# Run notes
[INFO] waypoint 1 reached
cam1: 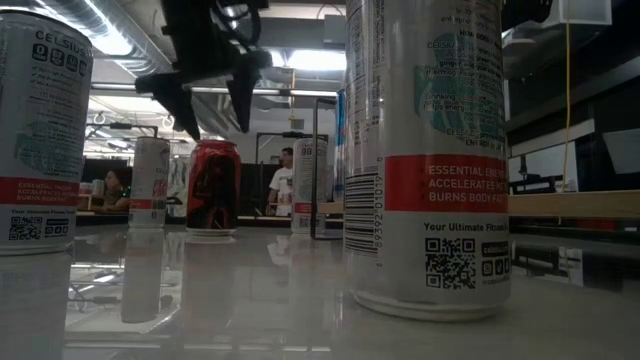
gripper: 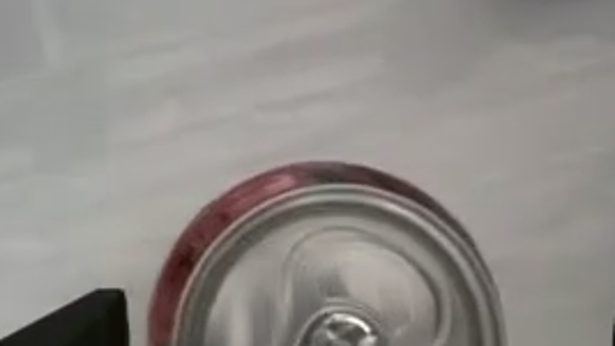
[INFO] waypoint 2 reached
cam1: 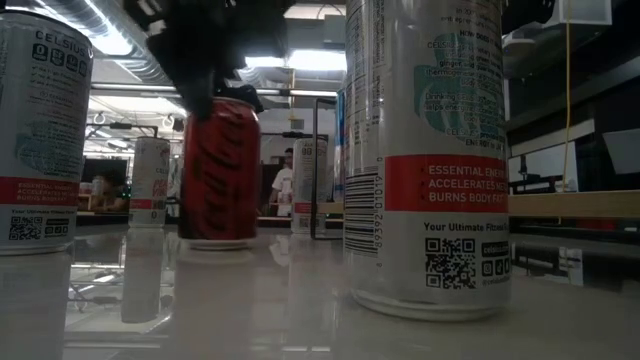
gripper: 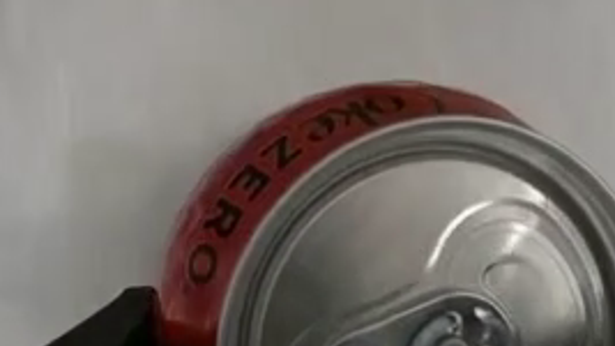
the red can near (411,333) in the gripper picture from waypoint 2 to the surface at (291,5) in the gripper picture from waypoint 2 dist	13.3 cm
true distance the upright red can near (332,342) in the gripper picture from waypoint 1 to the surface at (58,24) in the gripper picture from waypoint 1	17.0 cm
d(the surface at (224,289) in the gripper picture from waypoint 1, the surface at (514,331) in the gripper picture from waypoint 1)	15.8 cm
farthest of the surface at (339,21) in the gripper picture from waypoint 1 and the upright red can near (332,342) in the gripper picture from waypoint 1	the surface at (339,21) in the gripper picture from waypoint 1
